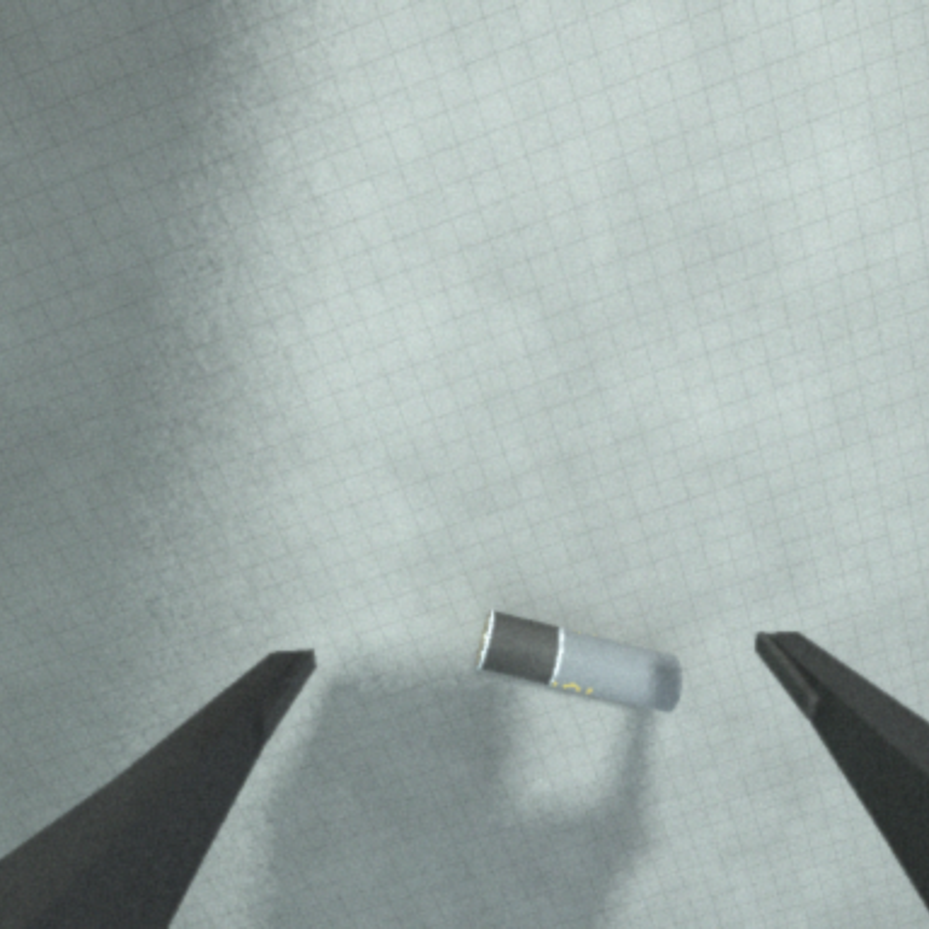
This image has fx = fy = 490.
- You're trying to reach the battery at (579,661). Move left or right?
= right
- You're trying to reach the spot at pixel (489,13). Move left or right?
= left
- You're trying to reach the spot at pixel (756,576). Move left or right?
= right
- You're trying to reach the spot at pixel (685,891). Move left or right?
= right
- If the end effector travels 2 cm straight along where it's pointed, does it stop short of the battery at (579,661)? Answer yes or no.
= yes
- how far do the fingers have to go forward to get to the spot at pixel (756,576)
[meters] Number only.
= 0.062
